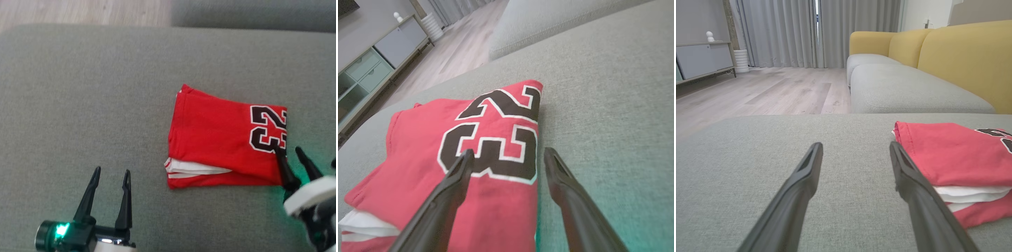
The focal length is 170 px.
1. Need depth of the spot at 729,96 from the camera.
about 183 cm
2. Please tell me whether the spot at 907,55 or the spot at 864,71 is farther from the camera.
the spot at 907,55
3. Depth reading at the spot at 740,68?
about 287 cm
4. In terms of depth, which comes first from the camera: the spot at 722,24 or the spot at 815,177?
the spot at 815,177
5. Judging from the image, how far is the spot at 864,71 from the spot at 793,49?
about 276 cm
